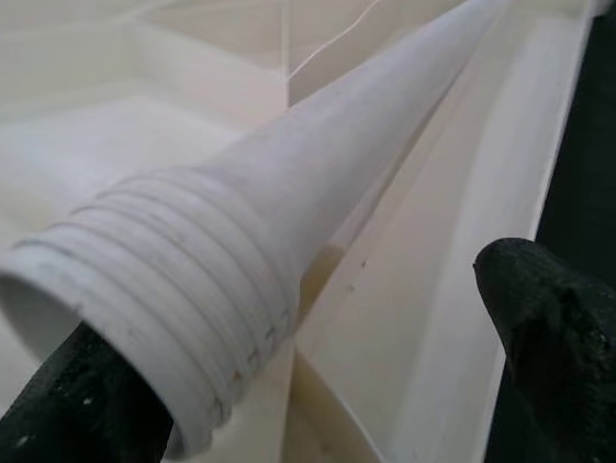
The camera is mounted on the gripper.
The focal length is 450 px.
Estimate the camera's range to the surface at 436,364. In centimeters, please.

About 13.7 centimeters from the camera.

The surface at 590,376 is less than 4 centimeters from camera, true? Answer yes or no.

no

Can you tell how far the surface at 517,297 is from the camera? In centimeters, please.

Its depth is about 8.2 centimeters.

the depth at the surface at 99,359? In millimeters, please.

It's 62 millimeters away.

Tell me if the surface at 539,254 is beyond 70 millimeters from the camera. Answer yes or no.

yes

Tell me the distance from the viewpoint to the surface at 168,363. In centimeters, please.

Around 6.4 centimeters.

